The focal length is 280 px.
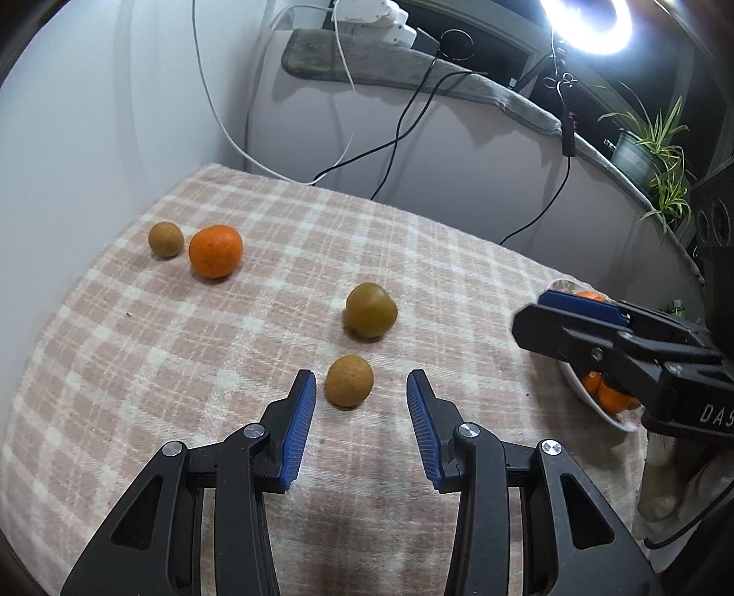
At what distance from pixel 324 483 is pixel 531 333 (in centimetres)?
11.2

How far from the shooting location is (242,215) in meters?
0.23

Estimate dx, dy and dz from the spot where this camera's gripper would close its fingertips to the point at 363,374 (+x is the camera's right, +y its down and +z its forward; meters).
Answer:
(0.001, 0.000, 0.009)

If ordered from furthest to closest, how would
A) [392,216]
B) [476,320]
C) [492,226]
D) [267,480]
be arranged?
1. [492,226]
2. [392,216]
3. [476,320]
4. [267,480]

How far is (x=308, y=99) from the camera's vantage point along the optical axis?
33.2 cm

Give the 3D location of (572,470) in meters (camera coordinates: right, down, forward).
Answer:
(0.059, 0.046, 0.052)

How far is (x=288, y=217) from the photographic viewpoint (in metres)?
0.24

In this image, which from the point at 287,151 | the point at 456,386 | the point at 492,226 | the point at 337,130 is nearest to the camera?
the point at 456,386

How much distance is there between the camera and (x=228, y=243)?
0.17 meters

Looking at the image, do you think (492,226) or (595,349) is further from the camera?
(492,226)

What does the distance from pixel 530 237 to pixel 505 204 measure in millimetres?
92

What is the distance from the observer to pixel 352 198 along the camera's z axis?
11.37 inches

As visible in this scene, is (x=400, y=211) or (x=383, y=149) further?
(x=383, y=149)

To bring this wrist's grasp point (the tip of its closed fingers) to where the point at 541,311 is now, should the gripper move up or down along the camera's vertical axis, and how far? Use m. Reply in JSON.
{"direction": "up", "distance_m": 0.032}

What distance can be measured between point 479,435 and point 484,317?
0.536 ft

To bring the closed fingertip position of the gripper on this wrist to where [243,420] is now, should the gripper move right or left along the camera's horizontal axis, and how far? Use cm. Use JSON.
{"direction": "left", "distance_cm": 5.8}

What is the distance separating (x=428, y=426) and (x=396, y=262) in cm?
16.7

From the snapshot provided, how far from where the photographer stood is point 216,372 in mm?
135

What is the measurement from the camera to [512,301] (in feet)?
0.81

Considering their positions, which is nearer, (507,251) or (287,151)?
(507,251)

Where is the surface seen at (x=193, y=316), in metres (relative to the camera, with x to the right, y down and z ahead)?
(-0.105, 0.007, 0.153)

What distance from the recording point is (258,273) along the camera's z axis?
190 mm

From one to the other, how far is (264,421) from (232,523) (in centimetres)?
4.3

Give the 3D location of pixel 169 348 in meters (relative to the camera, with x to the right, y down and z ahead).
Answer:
(-0.111, 0.025, 0.133)

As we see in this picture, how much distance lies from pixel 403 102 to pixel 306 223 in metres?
0.26

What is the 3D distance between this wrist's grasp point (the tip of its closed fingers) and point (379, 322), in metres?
0.05

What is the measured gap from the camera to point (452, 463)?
0.07 m
